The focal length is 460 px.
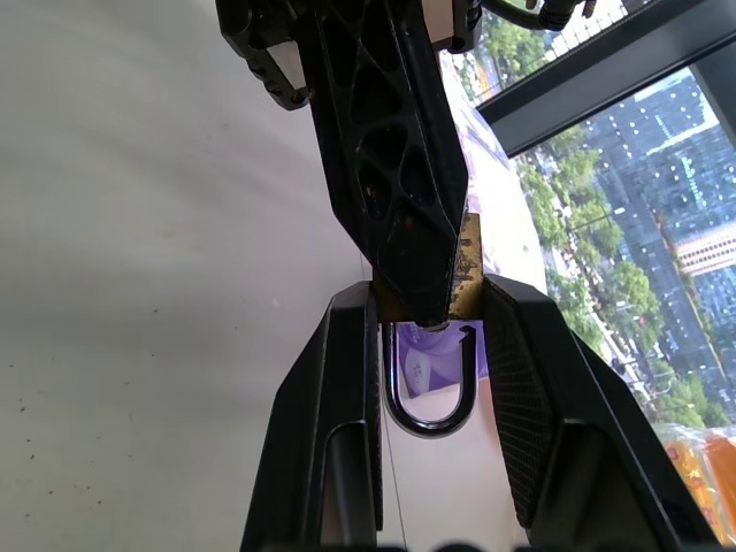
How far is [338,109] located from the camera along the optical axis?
0.09m

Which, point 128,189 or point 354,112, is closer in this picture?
point 354,112

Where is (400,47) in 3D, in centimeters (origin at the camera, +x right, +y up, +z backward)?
(0.8, 4.5, -9.0)

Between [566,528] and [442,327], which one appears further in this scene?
[442,327]

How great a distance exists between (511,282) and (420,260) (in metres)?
0.02

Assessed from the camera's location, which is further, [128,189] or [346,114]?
[128,189]

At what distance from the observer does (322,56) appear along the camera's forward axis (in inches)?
3.76

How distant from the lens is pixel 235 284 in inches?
9.59

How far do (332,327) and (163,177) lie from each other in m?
0.20

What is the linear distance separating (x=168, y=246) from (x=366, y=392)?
0.18m

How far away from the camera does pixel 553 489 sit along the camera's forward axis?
64 mm

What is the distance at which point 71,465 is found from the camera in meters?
0.15

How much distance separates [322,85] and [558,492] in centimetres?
8.7

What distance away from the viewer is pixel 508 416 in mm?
77

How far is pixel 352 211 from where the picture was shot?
0.09 m

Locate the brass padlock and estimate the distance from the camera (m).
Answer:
[466,269], 0.095 m

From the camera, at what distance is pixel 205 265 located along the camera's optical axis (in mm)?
233

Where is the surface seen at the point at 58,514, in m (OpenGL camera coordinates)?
(-0.098, -0.077, -0.145)
